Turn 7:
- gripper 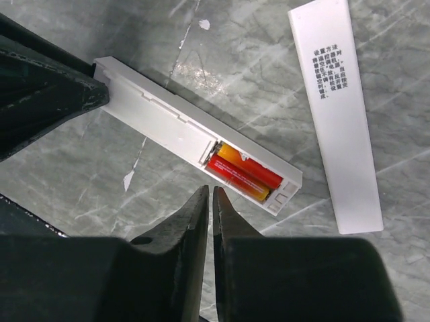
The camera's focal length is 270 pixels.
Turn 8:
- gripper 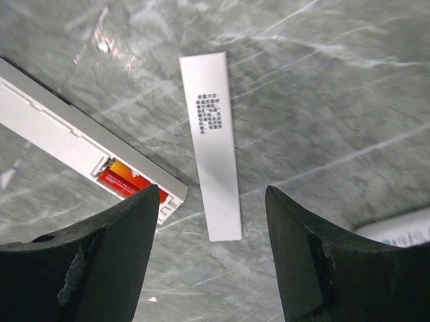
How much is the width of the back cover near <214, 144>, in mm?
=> Roughly 29 millimeters.
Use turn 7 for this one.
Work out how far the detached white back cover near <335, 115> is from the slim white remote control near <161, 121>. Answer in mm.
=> Straight line: 105 millimeters.
